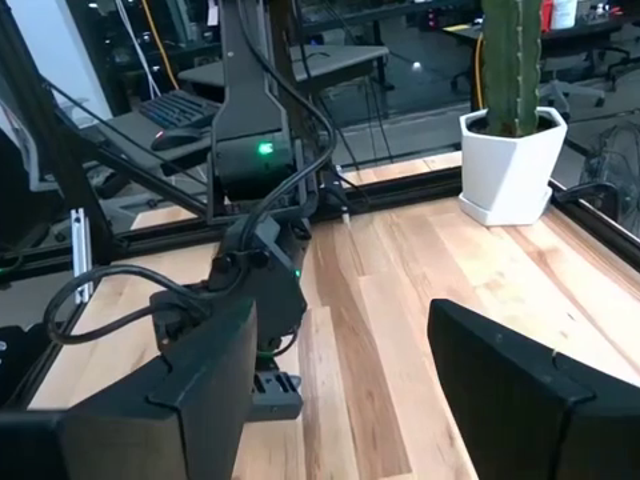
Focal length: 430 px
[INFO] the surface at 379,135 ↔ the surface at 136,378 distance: 139.2 inches
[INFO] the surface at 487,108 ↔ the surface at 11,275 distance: 32.5 inches
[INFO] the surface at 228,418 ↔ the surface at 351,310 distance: 18.2 inches
